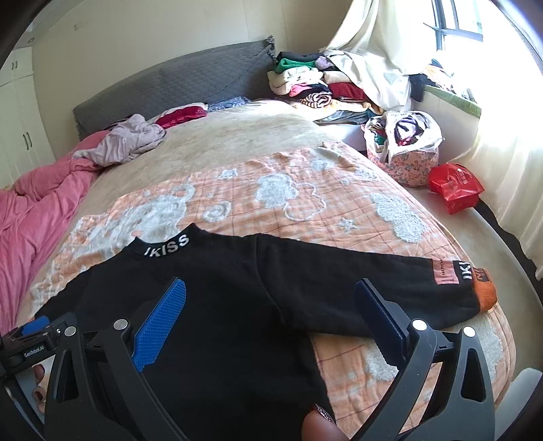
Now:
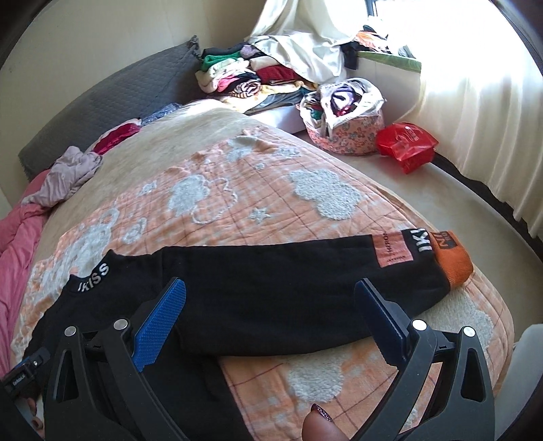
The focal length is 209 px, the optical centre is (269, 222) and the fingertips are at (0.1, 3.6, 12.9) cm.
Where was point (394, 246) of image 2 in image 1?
[447, 271]
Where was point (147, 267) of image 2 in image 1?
[238, 248]
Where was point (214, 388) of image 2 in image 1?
[307, 362]
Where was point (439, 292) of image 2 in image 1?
[472, 311]
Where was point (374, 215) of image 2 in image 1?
[434, 245]
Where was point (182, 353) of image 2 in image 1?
[282, 328]
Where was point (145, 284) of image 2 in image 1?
[234, 263]
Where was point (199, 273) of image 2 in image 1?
[294, 263]
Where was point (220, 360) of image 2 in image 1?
[313, 337]
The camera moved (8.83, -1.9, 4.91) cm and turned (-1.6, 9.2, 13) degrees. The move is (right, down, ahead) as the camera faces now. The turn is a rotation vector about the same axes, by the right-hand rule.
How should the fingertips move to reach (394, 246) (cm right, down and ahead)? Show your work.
Same point in image 1: (447, 271)
Lens distortion: large, but it has little effect on this depth
Corrected for the turn = (447, 271) rotated by (1.6, -9.2, -13) degrees = (400, 227)
Disparity in y = 227 - 246 = -19 px
Pixels from centre = 227 - 222 = 5 px
Depth = (focal length * move down - pixels from centre * move ahead) / disparity = (209 * (-1.9) - 5 * 4.91) / (-19) = (-397.1 - 24.55) / (-19) = -421.65 / (-19) = 22.2 cm
Right of the camera ~ 15.3 cm
Down from the camera ~ 3.0 cm
From the fingertips = (right, down, depth) - fingertips = (15.3, 3.0, 22.2) - (0.1, 3.6, 12.9) = (15.2, -0.6, 9.3) cm
If I closed now, would that point be between the fingertips? no
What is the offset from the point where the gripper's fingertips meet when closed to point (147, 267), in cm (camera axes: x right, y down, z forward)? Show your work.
Same point in image 1: (238, 248)
Lens distortion: too large to triangulate
Depth ~ 25.2 cm
Right of the camera ~ -17.1 cm
Down from the camera ~ 6.3 cm
From the fingertips = (right, down, depth) - fingertips = (-17.1, 6.3, 25.2) - (0.1, 3.6, 12.9) = (-17.2, 2.7, 12.3) cm
If I closed now, would that point be between the fingertips? no
